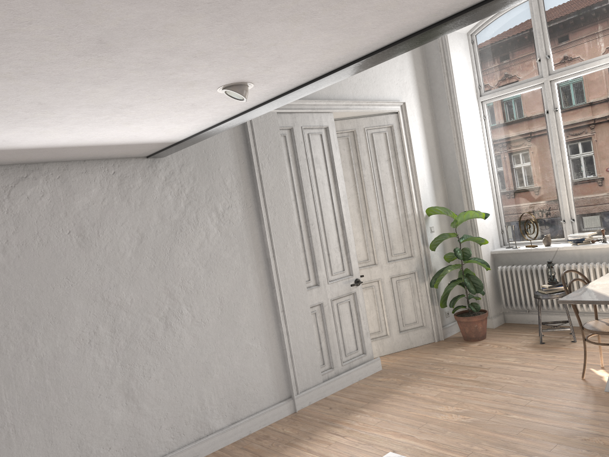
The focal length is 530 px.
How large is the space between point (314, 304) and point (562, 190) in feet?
10.8

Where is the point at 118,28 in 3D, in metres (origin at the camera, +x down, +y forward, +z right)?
(-0.63, 1.62, -0.57)

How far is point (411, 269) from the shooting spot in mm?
6335

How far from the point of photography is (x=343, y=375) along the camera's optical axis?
5.34 metres

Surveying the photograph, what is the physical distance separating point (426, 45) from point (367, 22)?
518cm

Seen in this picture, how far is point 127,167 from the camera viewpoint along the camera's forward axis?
4.09m

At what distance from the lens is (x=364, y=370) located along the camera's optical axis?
554 centimetres

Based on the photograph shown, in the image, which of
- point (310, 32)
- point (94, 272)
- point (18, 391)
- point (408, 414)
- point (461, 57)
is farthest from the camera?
point (461, 57)

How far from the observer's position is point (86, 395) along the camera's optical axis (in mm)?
3758

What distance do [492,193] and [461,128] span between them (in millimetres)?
970

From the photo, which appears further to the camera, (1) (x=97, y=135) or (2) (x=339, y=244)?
(2) (x=339, y=244)

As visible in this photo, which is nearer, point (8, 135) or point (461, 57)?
point (8, 135)

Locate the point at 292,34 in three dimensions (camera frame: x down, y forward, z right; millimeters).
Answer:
(-732, 1949, -43)

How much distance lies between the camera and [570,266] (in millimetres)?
5908

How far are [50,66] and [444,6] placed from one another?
4.67ft

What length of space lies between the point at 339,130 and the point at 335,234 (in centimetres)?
132

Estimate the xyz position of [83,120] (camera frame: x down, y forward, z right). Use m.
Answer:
(-0.57, 2.69, -1.13)

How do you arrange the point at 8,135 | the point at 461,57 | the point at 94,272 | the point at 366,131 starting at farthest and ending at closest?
the point at 461,57 > the point at 366,131 > the point at 94,272 > the point at 8,135

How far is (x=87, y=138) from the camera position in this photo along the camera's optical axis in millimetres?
3148

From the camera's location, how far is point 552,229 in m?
6.37

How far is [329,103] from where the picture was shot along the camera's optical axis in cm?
553

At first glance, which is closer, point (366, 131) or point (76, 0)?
point (76, 0)

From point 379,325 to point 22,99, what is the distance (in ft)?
15.8
